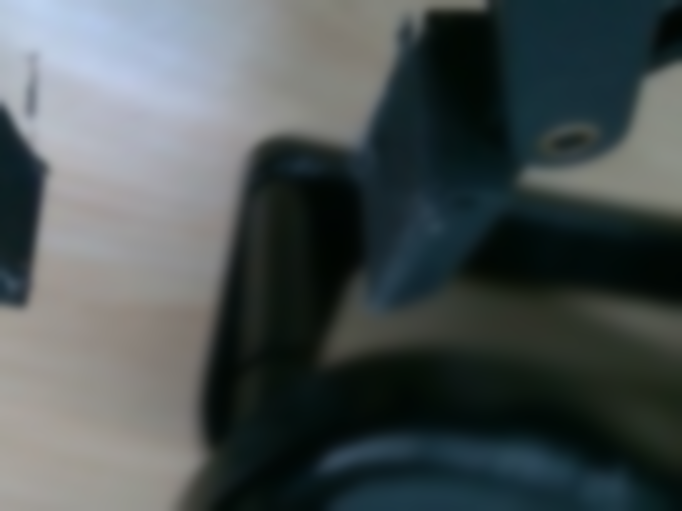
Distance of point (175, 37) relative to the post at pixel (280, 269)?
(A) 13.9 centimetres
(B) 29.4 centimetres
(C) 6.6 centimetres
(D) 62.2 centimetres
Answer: C
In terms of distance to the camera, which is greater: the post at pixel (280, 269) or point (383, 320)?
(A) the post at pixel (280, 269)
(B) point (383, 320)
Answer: B
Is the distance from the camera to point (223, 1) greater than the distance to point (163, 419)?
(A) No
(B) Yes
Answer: A
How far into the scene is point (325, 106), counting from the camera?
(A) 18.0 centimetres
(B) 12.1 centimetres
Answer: A
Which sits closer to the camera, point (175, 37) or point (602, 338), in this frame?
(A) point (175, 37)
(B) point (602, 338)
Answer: A
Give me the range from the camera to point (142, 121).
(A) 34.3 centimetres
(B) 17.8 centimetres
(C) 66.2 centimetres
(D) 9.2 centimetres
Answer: B
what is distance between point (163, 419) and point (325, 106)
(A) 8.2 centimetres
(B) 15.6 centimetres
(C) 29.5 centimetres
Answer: B
